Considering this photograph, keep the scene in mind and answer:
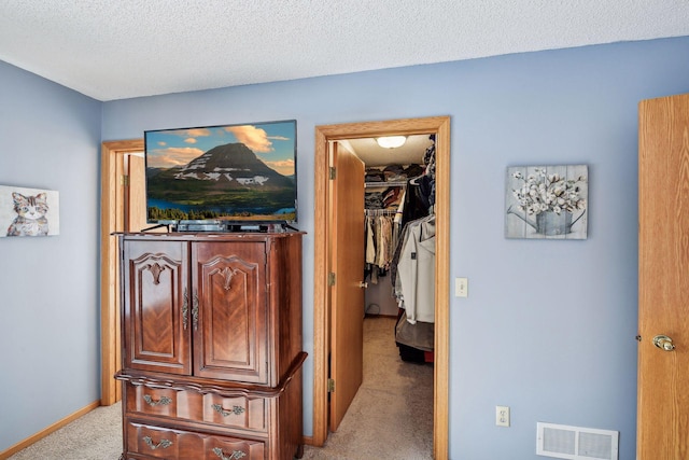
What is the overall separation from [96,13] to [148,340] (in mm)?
1684

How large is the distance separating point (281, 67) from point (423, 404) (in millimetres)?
2704

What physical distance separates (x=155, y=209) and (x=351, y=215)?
139cm

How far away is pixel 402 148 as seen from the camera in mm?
3955

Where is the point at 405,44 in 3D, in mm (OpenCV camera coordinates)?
(330, -1005, 1818)

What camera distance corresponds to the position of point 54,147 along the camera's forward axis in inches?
91.0

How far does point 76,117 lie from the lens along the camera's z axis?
2.46 m

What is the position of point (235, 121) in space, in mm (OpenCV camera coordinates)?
(-761, -757, 2332)

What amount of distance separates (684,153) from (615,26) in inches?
27.9

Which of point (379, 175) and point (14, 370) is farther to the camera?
point (379, 175)

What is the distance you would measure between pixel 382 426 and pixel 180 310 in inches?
64.0

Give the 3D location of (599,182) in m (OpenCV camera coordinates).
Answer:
(1.38, -0.26, 1.81)

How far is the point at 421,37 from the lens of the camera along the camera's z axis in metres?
1.75

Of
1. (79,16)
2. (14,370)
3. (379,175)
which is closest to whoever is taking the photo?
(79,16)

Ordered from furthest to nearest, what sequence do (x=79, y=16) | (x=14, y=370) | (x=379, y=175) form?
(x=379, y=175) > (x=14, y=370) > (x=79, y=16)

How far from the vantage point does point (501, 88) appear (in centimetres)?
193

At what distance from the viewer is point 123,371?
6.44 feet

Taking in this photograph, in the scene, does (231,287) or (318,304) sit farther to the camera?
(318,304)

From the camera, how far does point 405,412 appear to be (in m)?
2.60

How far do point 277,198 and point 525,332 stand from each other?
64.0 inches

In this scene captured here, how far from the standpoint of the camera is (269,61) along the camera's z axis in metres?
2.01

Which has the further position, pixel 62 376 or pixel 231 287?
pixel 62 376

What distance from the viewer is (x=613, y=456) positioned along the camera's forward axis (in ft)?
5.86
